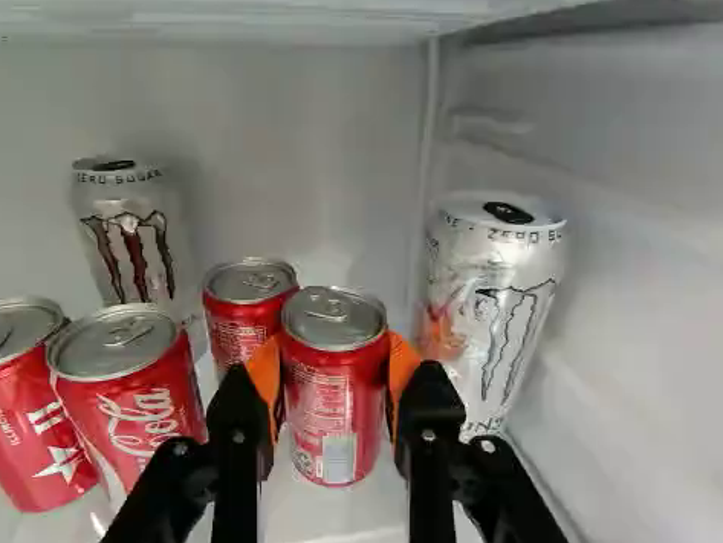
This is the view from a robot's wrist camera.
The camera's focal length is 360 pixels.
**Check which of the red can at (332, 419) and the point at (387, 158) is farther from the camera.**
the point at (387, 158)

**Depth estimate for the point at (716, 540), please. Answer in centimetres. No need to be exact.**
The camera is 13 centimetres from the point at (716, 540).

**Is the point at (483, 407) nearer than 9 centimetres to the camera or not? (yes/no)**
No

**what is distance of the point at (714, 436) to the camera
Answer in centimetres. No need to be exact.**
Estimated at 13 centimetres.

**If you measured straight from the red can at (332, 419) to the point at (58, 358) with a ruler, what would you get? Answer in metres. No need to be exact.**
Around 0.12 metres.

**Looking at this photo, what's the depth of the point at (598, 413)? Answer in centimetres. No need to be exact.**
It's roughly 18 centimetres from the lens.

